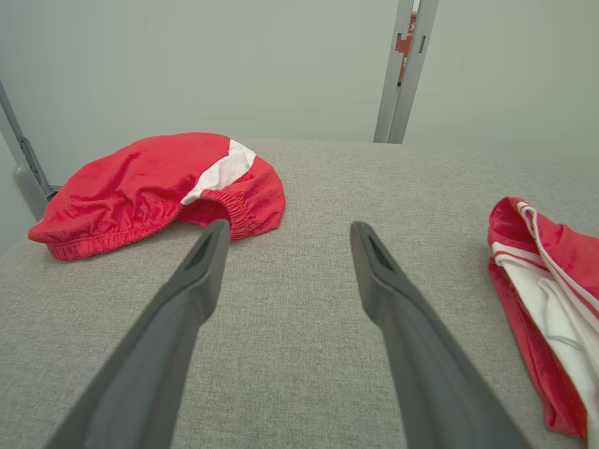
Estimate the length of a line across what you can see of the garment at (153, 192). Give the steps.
Physical span ≈ 22.1 cm
Edges: (48, 205), (279, 178)
Apparent span = √((279 - 48)² + (205 - 178)²) = 233 px
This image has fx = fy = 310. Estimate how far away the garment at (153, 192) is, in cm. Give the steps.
Depth = focal length × physical span / apparent span = 310 × 22.1 / 233 = 29.4 cm
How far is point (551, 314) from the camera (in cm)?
18.4
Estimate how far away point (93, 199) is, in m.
0.283
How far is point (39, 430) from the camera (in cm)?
16.4
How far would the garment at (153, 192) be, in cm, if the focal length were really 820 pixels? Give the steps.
Depth = focal length × physical span / apparent span = 820 × 22.1 / 233 = 77.8 cm
